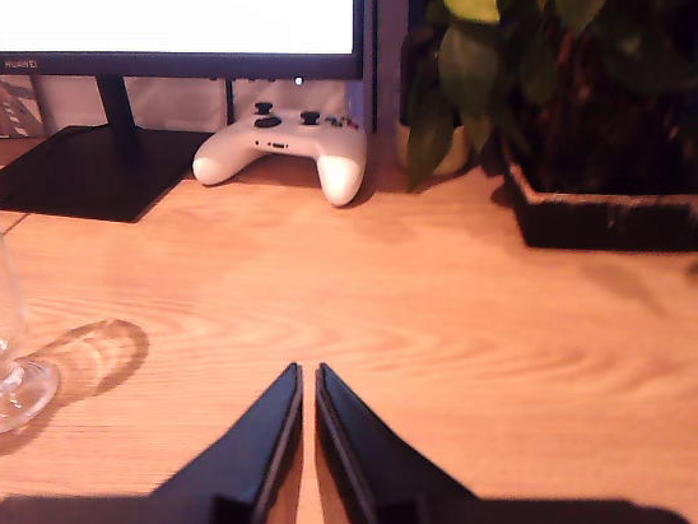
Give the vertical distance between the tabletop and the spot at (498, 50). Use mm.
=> Its height is 124 mm.
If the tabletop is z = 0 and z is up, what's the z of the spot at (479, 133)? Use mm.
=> It's 44 mm up.
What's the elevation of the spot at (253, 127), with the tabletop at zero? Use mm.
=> Its height is 42 mm.
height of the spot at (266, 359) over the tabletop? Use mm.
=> It's 0 mm up.
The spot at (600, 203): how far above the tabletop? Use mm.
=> Its height is 38 mm.
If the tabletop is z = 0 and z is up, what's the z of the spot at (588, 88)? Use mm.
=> It's 87 mm up.
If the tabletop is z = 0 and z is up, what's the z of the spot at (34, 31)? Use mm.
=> Its height is 139 mm.
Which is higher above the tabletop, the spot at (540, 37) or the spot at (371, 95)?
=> The spot at (540, 37) is higher.
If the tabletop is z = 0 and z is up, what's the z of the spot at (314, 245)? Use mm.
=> Its height is 0 mm.
